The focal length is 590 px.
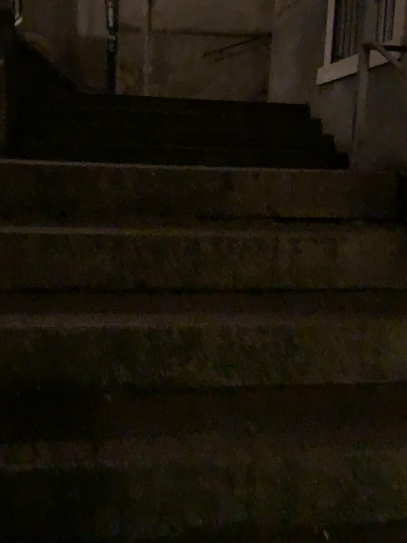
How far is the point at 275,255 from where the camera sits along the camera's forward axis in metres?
1.72

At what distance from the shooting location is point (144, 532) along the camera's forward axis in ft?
3.67

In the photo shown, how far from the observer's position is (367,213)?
2070mm

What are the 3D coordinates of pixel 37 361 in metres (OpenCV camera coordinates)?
(-0.37, 0.20, 1.33)

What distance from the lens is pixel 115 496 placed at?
110 cm

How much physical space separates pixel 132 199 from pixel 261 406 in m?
0.86

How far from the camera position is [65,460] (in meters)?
1.08

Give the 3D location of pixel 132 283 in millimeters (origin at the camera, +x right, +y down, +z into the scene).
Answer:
(-198, 34, 1650)

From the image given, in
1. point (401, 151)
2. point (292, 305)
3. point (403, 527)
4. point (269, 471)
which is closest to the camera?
point (269, 471)

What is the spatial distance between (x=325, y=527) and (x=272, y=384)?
13.7 inches

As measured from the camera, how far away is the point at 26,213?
179 cm

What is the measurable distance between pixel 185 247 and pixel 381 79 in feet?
10.3

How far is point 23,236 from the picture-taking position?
1571 mm

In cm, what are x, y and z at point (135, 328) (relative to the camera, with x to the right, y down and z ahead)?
(-16, 13, 138)

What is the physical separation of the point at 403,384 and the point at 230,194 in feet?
2.80

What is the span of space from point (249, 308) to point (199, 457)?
0.52 metres

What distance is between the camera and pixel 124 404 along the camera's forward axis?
4.39 feet

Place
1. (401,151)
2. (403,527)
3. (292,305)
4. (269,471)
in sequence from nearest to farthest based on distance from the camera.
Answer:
(269,471) → (403,527) → (292,305) → (401,151)

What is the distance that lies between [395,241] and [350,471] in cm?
86

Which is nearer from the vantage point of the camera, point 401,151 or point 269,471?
point 269,471

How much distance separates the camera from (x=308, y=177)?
2123 millimetres

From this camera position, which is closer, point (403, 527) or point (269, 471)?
point (269, 471)
